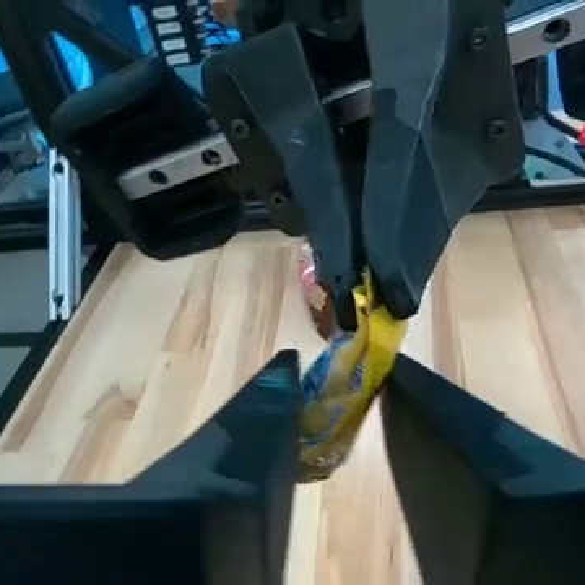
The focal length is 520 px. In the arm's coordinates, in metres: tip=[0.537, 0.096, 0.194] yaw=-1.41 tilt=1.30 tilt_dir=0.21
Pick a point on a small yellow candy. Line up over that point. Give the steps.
Small yellow candy: at (345, 372)
Spot straight below the gripper: (354, 381)
Gap right in the picture ≈ 0.000 m
Gap up in the picture ≈ -0.011 m
Picture right, in the arm's axes = (cos(yaw), sin(yaw)) = (cos(-1.41), sin(-1.41)) = (0.160, -0.987)
Picture up, in the arm's axes = (-sin(yaw), cos(yaw)) = (0.987, 0.160)
Move = gap right × picture right + gap up × picture up = 0.000 × (0.160, -0.987) + (-0.011) × (0.987, 0.160) = (-0.011, -0.002) m
Target = tip + move = (0.537, 0.096) + (-0.011, -0.002) = (0.526, 0.094) m
Distance to move = √((-0.011)² + (-0.002)²) = 0.011 m
Lined up before the move (within 0.02 m)? 0.011 < 0.02, so yes
